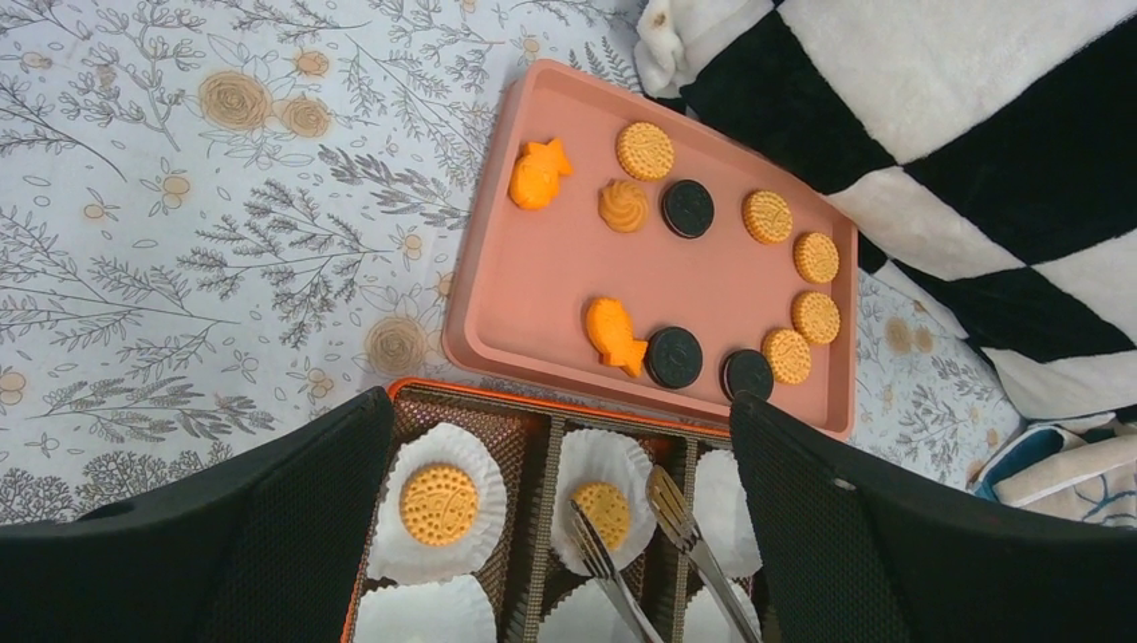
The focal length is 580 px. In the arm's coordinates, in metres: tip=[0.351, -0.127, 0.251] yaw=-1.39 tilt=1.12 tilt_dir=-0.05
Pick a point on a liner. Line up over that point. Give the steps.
Liner: pixel (600, 462)
Going straight down, the gripper lands at: (403, 424)
Gap right in the picture ≈ 0.137 m
Gap up in the picture ≈ -0.025 m
Picture right, in the arm's axes = (cos(yaw), sin(yaw)) = (cos(-1.39), sin(-1.39)) = (0.180, -0.984)
Picture up, in the arm's axes = (-sin(yaw), cos(yaw)) = (0.984, 0.180)
Move = gap right * picture right + gap up * picture up = 0.137 * (0.180, -0.984) + (-0.025) * (0.984, 0.180) = (0.000, -0.139) m
Goal = tip + move = (0.351, -0.127) + (0.000, -0.139) = (0.351, -0.266) m
Length of the move = sqrt(0.000^2 + (-0.139)^2) = 0.139 m
Already lined up (within 0.02 m)? 0.139 >= 0.02, so no
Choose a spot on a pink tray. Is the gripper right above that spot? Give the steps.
Pink tray: pixel (536, 288)
Going straight down, the gripper lands at: (403, 424)
Gap right in the picture ≈ 0.082 m
Gap up in the picture ≈ 0.095 m
Picture right, in the arm's axes = (cos(yaw), sin(yaw)) = (cos(-1.39), sin(-1.39)) = (0.180, -0.984)
Picture up, in the arm's axes = (-sin(yaw), cos(yaw)) = (0.984, 0.180)
Move = gap right * picture right + gap up * picture up = 0.082 * (0.180, -0.984) + 0.095 * (0.984, 0.180) = (0.108, -0.064) m
Goal = tip + move = (0.351, -0.127) + (0.108, -0.064) = (0.459, -0.191) m
Length of the move = sqrt(0.108^2 + (-0.064)^2) = 0.126 m
Lined up (within 0.02 m)? 0.126 >= 0.02, so no
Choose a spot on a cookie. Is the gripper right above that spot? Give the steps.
Cookie: pixel (602, 511)
Going straight down, the gripper lands at: (403, 424)
Gap right in the picture ≈ 0.135 m
Gap up in the picture ≈ -0.057 m
Picture right, in the arm's axes = (cos(yaw), sin(yaw)) = (cos(-1.39), sin(-1.39)) = (0.180, -0.984)
Picture up, in the arm's axes = (-sin(yaw), cos(yaw)) = (0.984, 0.180)
Move = gap right * picture right + gap up * picture up = 0.135 * (0.180, -0.984) + (-0.057) * (0.984, 0.180) = (-0.032, -0.143) m
Goal = tip + move = (0.351, -0.127) + (-0.032, -0.143) = (0.319, -0.270) m
Length of the move = sqrt((-0.032)^2 + (-0.143)^2) = 0.147 m
Lined up (within 0.02 m)? 0.147 >= 0.02, so no
